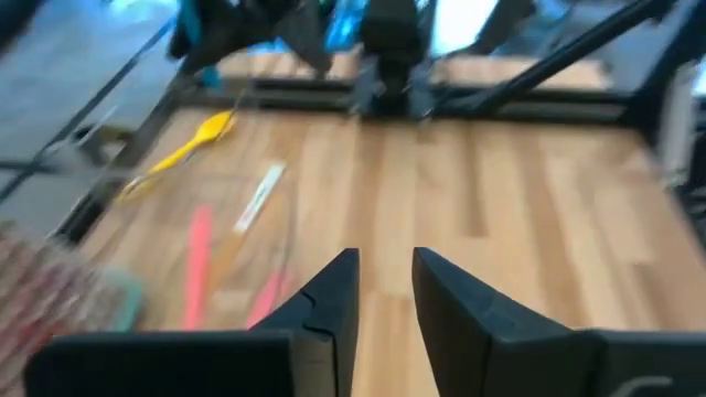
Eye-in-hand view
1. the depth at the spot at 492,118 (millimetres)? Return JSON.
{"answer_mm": 534}
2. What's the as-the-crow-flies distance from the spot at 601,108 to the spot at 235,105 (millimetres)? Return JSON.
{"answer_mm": 562}
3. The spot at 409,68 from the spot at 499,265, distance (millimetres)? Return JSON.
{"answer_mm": 297}
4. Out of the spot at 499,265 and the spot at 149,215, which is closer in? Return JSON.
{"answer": "spot at 499,265"}
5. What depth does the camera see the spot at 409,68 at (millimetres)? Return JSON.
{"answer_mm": 510}
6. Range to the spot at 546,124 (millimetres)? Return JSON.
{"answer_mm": 530}
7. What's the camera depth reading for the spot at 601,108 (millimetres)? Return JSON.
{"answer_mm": 524}
